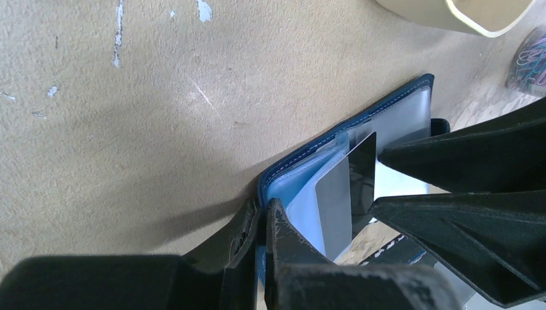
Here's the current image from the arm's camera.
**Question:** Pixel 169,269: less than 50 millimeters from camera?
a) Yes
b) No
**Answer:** a

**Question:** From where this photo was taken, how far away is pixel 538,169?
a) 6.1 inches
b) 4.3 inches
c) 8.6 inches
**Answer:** a

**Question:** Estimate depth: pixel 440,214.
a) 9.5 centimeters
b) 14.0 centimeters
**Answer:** b

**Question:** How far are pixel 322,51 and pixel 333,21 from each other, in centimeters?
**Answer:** 1.4 centimeters

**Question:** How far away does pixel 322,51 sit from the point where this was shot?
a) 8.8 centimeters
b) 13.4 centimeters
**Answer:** b

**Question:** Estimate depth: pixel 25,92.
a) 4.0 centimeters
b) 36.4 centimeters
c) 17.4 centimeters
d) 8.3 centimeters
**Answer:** d

